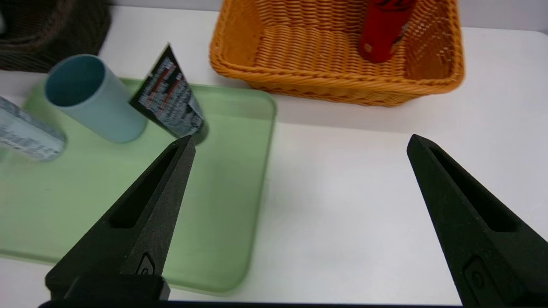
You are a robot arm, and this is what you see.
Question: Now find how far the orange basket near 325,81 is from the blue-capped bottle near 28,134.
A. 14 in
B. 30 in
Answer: A

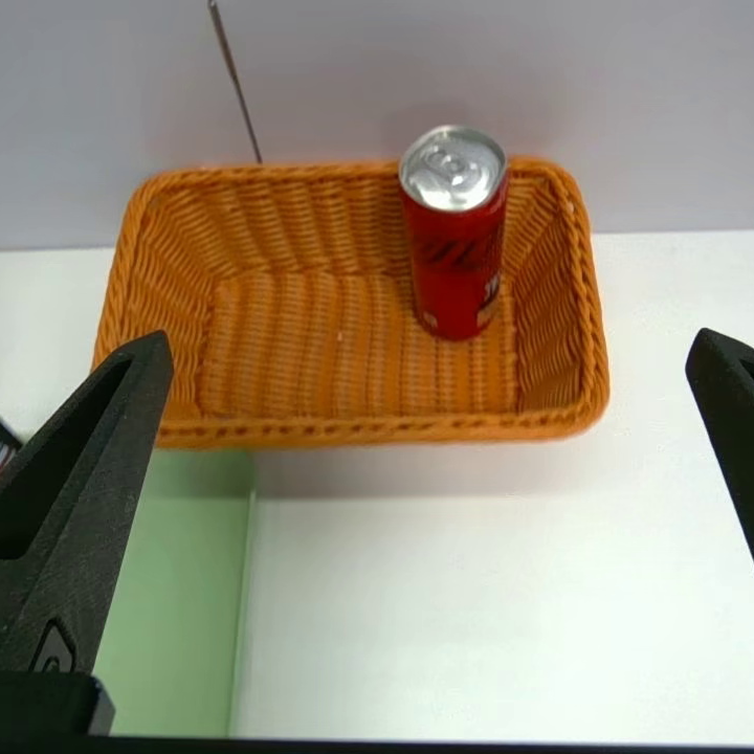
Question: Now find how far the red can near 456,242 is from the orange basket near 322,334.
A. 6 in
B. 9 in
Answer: A

